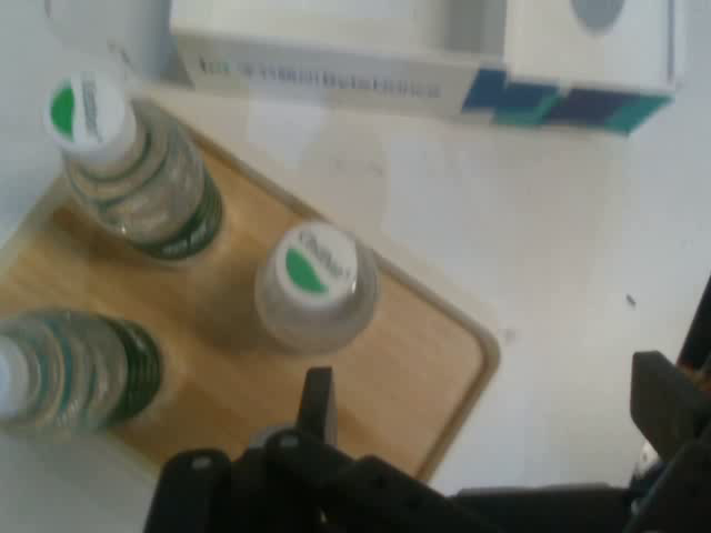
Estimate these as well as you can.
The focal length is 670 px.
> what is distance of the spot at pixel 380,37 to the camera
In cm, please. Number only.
47.1
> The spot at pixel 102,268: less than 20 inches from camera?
Yes.
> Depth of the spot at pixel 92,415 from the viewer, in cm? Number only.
31.0
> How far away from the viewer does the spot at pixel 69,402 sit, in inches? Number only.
11.3
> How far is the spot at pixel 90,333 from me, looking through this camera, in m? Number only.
0.310
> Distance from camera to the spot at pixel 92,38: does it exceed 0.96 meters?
No.
